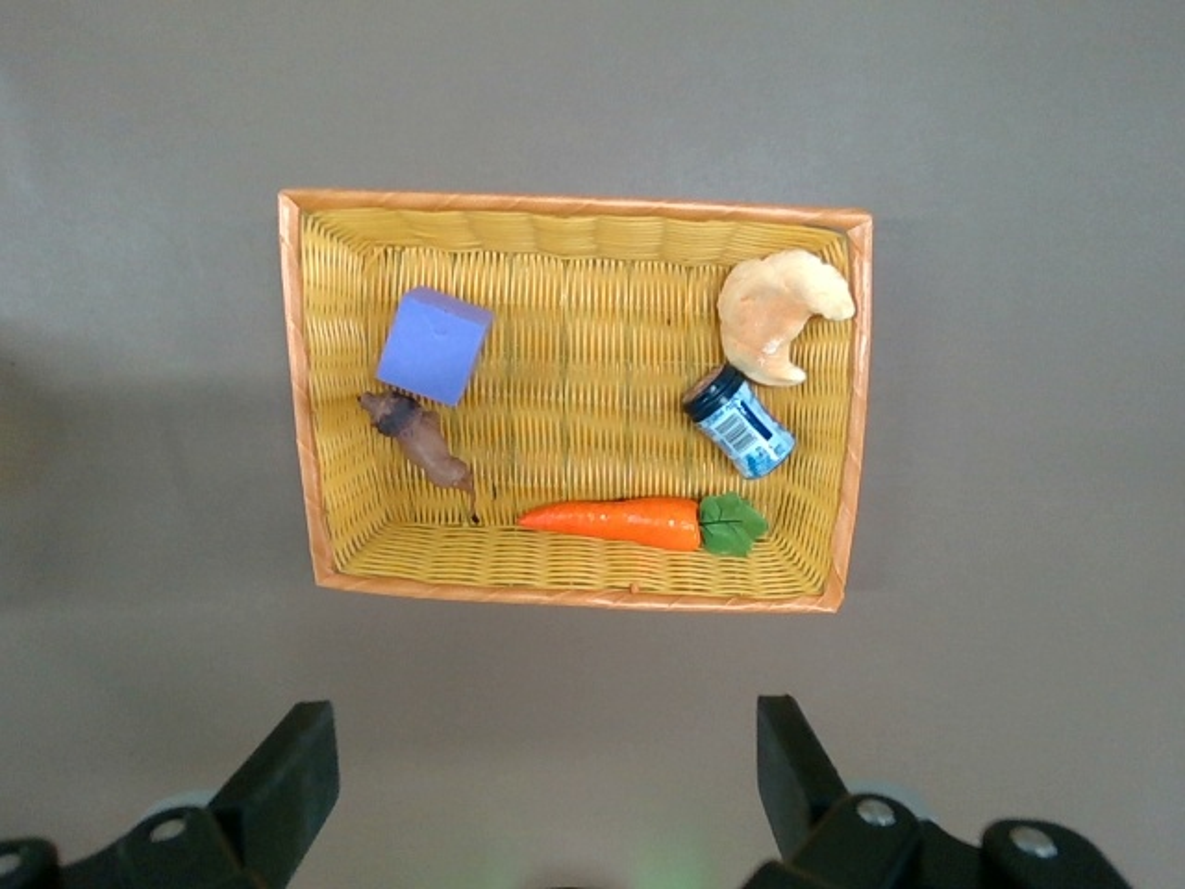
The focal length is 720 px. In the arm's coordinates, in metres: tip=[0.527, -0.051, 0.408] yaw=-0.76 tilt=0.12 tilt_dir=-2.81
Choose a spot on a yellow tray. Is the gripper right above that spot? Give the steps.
Yellow tray: pixel (845, 406)
Spot straight below the gripper: (605, 411)
Gap right in the picture ≈ 0.170 m
Gap up in the picture ≈ 0.010 m
Picture right, in the arm's axes = (cos(yaw), sin(yaw)) = (cos(-0.76), sin(-0.76)) = (0.725, -0.689)
Picture up, in the arm's axes = (-sin(yaw), cos(yaw)) = (0.689, 0.725)
Move = gap right × picture right + gap up × picture up = 0.170 × (0.725, -0.689) + 0.010 × (0.689, 0.725) = (0.130, -0.110) m
New position = tip + move = (0.527, -0.051) + (0.130, -0.110) = (0.657, -0.161) m
Length of the move = √(0.130² + (-0.110)²) = 0.170 m
Lined up (within 0.02 m)? 0.170 ≥ 0.02, so no
